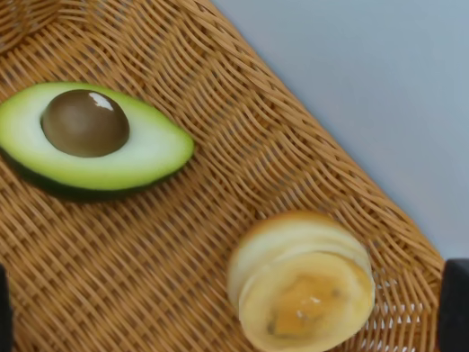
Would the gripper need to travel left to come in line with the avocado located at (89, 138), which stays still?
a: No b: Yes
b
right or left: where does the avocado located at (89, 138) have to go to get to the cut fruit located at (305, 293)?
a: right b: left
a
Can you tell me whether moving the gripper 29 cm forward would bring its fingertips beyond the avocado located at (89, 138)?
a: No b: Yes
b
